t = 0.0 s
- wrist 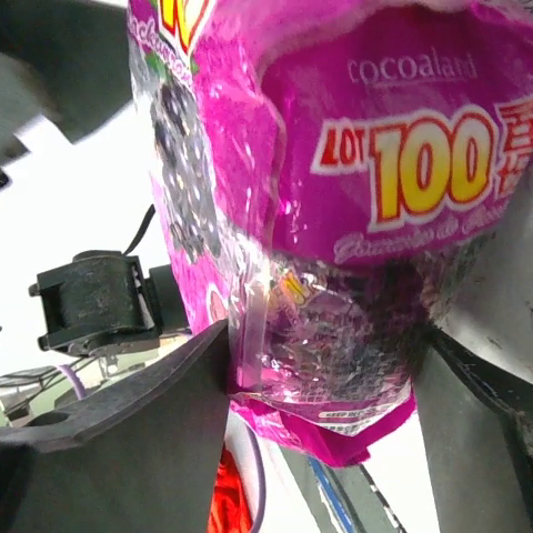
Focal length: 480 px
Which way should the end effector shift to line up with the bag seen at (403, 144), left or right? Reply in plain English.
To center on the bag seen at (403, 144), the arm must translate right.
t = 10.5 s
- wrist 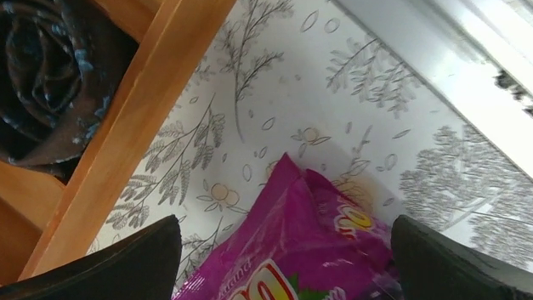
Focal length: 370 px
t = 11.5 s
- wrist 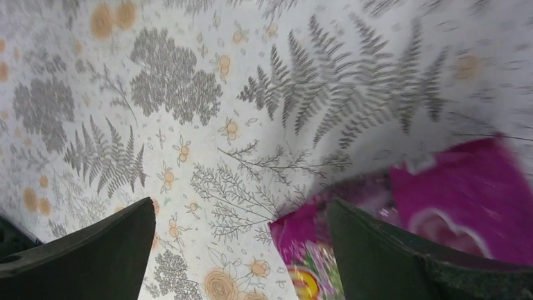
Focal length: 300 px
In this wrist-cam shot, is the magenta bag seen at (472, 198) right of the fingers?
Yes.
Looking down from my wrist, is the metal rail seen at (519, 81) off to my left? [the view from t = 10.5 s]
No.
